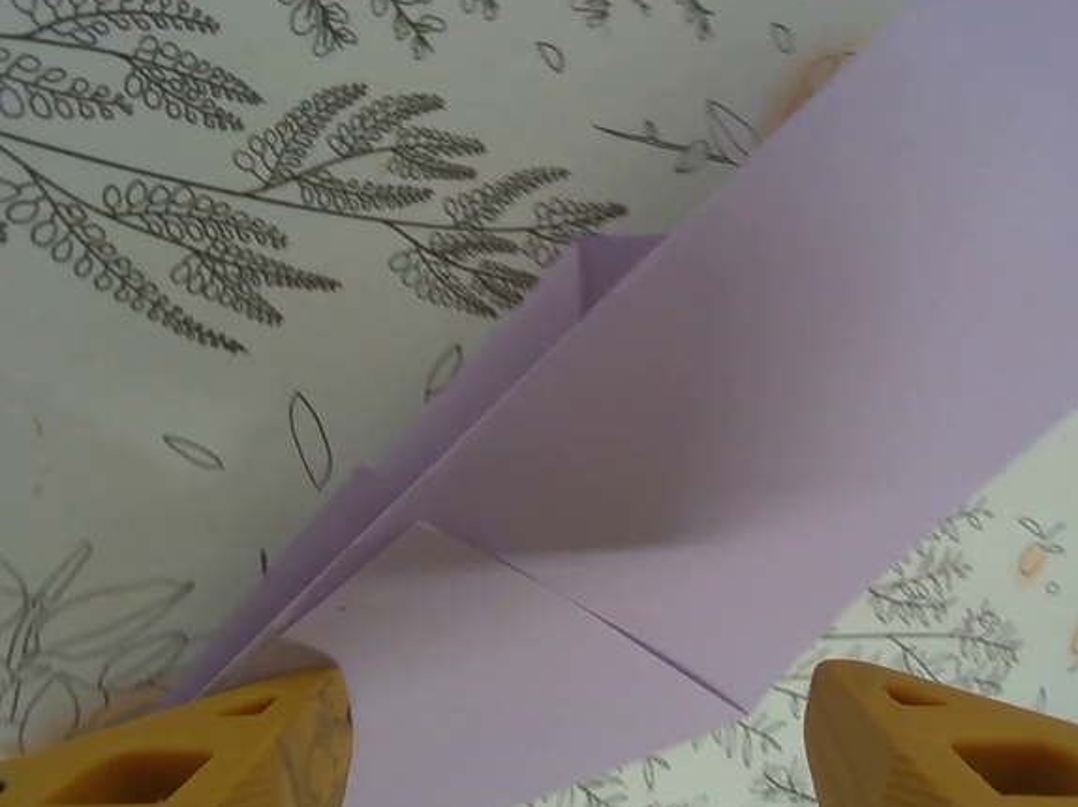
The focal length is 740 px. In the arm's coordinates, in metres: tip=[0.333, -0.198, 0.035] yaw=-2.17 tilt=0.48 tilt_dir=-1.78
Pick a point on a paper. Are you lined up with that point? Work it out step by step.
Paper: pixel (498, 695)
Spot straight below the gripper: (512, 621)
Offset right in the image ≈ -0.003 m
Offset up in the image ≈ -0.013 m
Image right, in the arm's axes = (cos(yaw), sin(yaw)) = (cos(-2.17), sin(-2.17)) = (-0.564, -0.826)
Image up, in the arm's axes = (-sin(yaw), cos(yaw)) = (0.826, -0.564)
Move = offset right × image right + offset up × image up = -0.003 × (-0.564, -0.826) + (-0.013) × (0.826, -0.564) = (-0.009, 0.010) m
Goal = tip + move = (0.333, -0.198) + (-0.009, 0.010) = (0.324, -0.188) m
Length of the move = √((-0.009)² + 0.010²) = 0.013 m
Lined up (within 0.02 m)? 0.013 < 0.02, so yes
